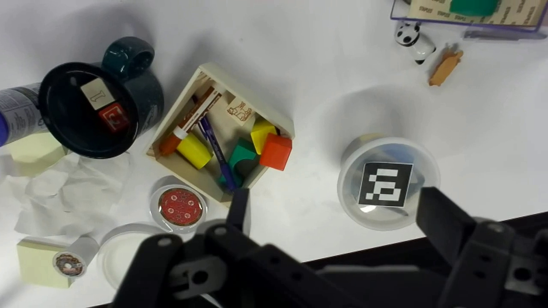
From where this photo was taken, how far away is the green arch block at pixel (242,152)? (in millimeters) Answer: About 408 mm.
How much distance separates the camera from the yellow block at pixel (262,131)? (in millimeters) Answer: About 370 mm.
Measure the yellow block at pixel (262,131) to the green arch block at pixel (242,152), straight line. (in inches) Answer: Somewhere around 2.0 in.
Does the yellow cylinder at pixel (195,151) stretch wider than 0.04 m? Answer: no
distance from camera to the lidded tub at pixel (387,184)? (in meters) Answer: About 0.373 m.
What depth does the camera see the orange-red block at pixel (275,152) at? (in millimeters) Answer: Maybe 347 mm.
